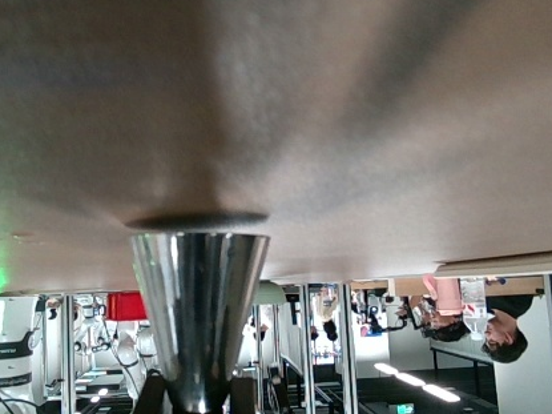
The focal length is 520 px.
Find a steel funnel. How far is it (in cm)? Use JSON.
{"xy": [197, 278], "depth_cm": 12.6}
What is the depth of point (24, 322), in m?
1.188
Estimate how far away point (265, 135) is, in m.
0.071
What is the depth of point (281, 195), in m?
0.113
